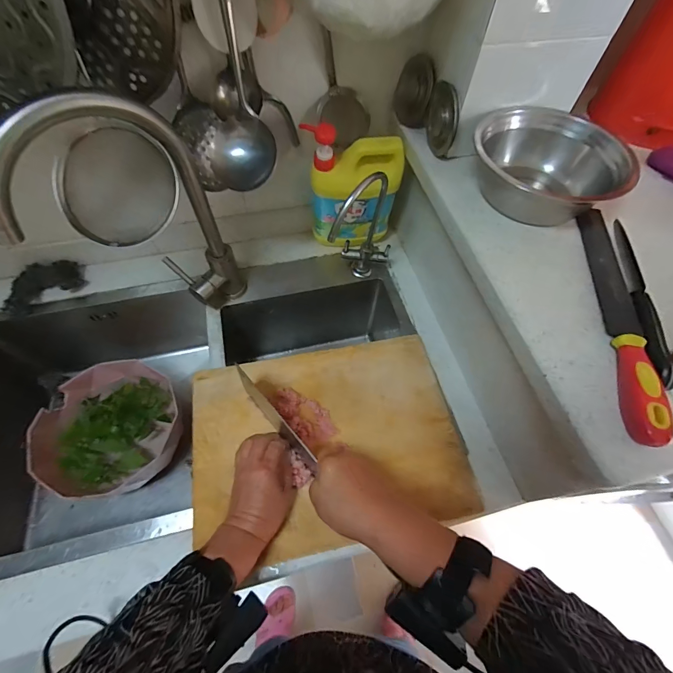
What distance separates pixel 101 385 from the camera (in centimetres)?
69.4

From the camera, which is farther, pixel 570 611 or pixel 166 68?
pixel 166 68

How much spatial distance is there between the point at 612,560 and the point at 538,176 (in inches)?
60.03

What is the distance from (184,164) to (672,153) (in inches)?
25.45

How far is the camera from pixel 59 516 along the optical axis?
615mm

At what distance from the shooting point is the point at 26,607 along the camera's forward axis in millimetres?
394

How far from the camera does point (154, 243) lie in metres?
0.681

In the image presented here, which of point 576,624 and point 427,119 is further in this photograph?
point 427,119

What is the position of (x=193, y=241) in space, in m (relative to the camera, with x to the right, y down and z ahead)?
(-0.290, -0.193, 0.710)

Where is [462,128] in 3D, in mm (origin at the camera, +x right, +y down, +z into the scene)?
(165, -272, 457)

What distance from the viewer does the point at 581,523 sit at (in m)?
1.367

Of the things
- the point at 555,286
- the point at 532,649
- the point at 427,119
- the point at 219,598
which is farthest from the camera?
the point at 427,119

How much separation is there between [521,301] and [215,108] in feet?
1.490

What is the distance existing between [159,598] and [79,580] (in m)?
0.197

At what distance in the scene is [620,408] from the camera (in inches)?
12.29

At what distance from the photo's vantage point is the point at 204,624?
31.2 centimetres

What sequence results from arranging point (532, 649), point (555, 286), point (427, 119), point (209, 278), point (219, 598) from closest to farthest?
point (532, 649) → point (219, 598) → point (555, 286) → point (427, 119) → point (209, 278)

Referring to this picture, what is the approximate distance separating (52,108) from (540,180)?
0.553m

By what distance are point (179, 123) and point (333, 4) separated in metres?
0.252

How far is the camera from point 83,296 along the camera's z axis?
65.0cm

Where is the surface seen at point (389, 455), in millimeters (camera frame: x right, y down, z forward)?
(74, 166, 487)

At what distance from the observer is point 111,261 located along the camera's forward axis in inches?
26.25

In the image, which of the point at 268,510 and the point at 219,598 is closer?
the point at 219,598
